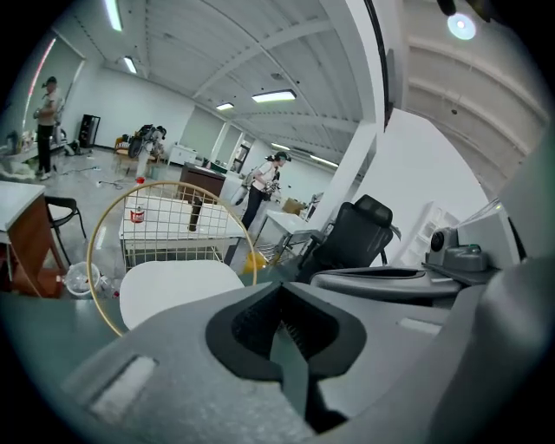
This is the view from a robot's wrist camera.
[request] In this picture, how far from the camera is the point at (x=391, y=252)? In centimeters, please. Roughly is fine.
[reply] 188 cm
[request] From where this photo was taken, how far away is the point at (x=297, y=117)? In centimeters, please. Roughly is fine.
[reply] 276 cm
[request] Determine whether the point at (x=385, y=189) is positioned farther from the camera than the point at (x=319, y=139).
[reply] No
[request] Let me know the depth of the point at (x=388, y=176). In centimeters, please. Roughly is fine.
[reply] 198 cm
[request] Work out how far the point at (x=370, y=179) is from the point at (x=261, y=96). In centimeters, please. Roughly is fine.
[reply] 268 cm
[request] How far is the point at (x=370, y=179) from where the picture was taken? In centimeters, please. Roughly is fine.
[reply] 218 cm
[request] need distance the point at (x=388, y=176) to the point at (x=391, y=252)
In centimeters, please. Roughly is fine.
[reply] 141 cm
